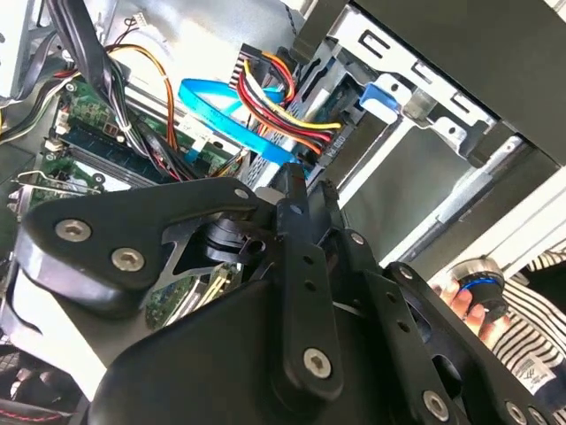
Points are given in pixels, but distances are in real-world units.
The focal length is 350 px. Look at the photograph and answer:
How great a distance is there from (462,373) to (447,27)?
112 mm

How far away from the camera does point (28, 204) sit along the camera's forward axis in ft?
1.05

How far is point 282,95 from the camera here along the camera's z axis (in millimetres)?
217

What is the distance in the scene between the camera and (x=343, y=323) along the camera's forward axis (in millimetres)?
86

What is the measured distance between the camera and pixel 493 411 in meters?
0.08

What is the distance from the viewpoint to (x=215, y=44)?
282 millimetres

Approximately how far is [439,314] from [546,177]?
10.1 centimetres

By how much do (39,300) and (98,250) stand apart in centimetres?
1.5

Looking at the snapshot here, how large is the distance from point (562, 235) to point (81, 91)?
0.53 meters

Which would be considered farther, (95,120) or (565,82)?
(95,120)

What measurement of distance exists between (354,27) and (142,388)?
127 millimetres

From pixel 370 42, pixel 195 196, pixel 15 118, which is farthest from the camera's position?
pixel 15 118

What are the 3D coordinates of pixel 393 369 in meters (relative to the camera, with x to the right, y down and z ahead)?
(0.023, 0.033, 0.072)

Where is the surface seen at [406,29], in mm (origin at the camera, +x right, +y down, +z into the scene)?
(44, -64, 122)

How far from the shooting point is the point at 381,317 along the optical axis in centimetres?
8.4

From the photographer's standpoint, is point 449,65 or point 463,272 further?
point 463,272

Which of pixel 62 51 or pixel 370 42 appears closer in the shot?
pixel 370 42

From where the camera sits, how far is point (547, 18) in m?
0.12

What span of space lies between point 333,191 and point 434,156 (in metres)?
0.11

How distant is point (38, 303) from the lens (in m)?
0.07

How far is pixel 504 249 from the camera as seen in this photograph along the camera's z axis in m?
0.42

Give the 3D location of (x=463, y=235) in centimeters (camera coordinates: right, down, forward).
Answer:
(9.2, 1.3, 17.5)

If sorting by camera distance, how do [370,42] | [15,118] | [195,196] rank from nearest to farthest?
[195,196] → [370,42] → [15,118]
